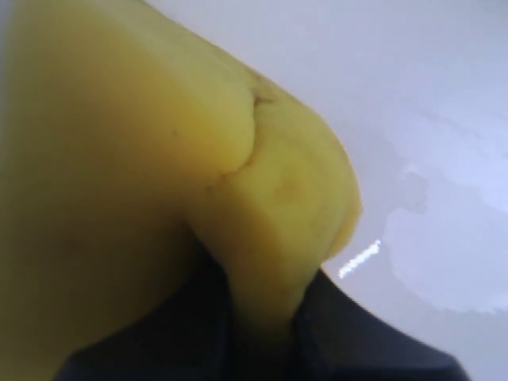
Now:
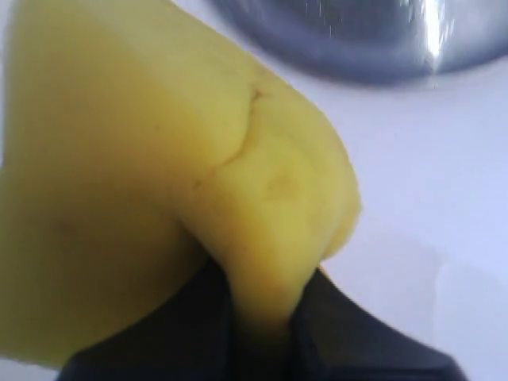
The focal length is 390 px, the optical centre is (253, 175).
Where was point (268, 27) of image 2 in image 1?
out of view
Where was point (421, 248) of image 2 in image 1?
out of view
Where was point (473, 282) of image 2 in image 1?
out of view
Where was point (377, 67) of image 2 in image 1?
out of view
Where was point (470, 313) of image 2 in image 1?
out of view
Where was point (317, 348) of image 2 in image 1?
on the gripper
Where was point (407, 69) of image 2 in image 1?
out of view
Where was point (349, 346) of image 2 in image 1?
on the gripper
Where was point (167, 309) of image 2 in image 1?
on the gripper
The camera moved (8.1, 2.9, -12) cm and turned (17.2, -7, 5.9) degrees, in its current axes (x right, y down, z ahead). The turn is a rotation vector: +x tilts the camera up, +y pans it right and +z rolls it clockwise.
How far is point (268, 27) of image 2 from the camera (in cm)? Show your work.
In image 1: out of view, so can't triangulate
Depth ≈ 23.6 cm
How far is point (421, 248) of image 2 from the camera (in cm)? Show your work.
In image 1: out of view, so can't triangulate
Depth ≈ 22.2 cm
